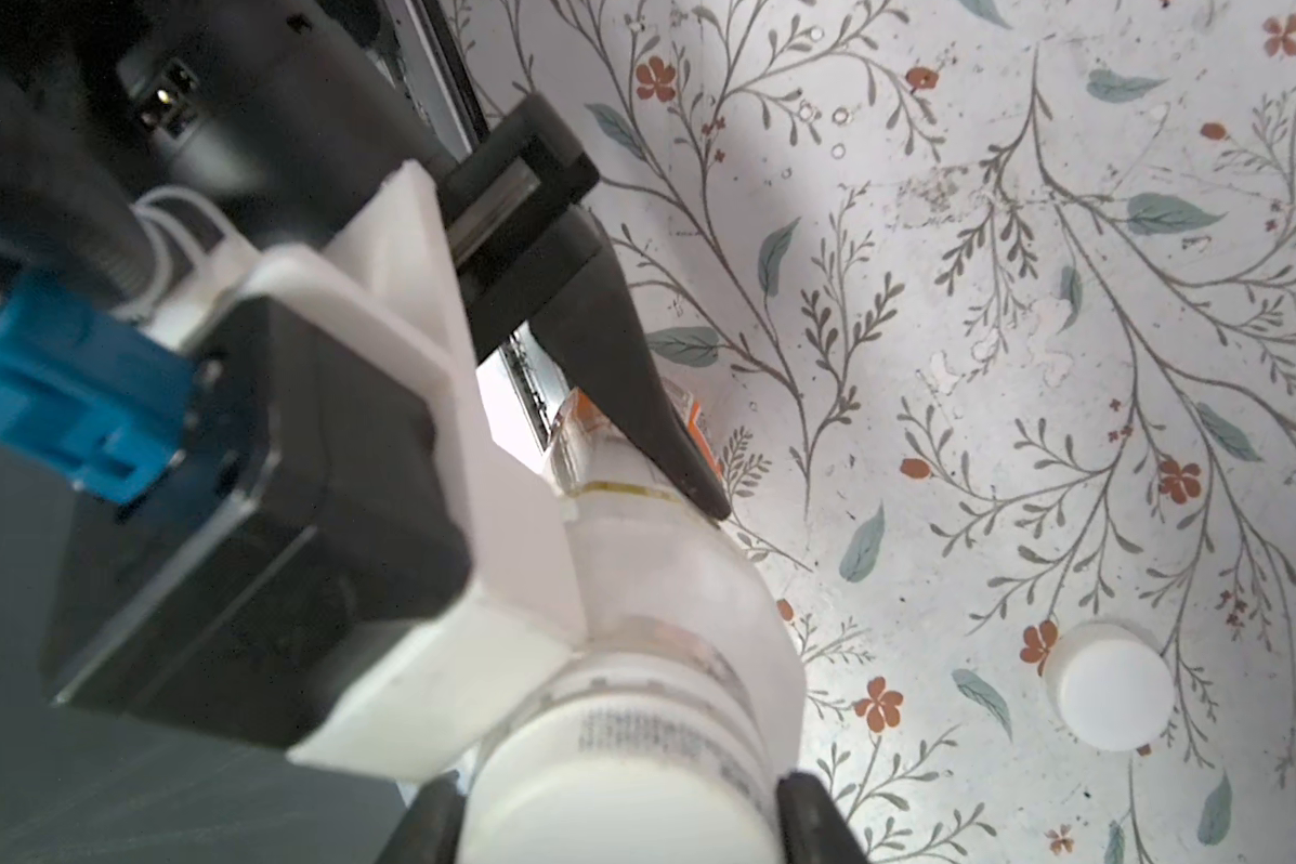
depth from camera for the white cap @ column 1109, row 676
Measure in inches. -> about 10.1 in
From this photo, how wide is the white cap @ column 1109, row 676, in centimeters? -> about 3.9 cm
